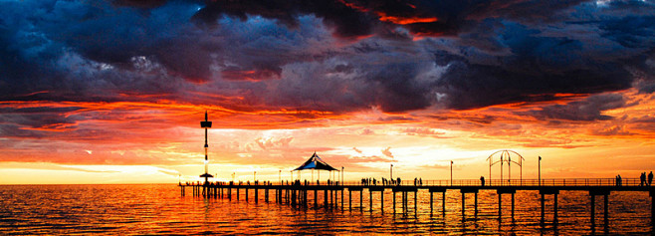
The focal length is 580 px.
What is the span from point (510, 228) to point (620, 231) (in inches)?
397

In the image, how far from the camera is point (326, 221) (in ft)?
217

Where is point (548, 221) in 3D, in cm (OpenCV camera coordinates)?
(2572, 1202, 6706)

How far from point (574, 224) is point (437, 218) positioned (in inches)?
601

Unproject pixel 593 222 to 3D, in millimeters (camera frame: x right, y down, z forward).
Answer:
(29342, 11518, 63625)

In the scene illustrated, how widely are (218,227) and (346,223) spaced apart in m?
13.9

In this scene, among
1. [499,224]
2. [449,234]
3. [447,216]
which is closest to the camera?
[449,234]

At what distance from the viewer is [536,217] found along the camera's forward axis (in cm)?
7300

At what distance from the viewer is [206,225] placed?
6288 cm

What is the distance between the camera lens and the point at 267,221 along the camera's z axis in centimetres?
6712

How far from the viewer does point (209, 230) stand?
187 feet

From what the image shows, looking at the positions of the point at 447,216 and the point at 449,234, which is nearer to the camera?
the point at 449,234

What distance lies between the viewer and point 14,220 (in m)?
76.1

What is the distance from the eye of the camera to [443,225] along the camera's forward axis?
2379 inches

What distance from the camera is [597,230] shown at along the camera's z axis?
5628 cm

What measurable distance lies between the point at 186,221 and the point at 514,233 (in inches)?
1481

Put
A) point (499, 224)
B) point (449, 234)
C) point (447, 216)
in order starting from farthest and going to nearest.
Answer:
point (447, 216) > point (499, 224) > point (449, 234)

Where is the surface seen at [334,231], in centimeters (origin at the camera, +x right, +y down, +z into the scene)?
(71, 1080, 5497)

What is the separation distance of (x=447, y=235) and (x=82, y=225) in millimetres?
42051

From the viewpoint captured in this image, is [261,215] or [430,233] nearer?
[430,233]

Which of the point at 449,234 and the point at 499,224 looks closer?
the point at 449,234

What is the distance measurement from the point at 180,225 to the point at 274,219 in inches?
460

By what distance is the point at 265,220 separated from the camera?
226 feet
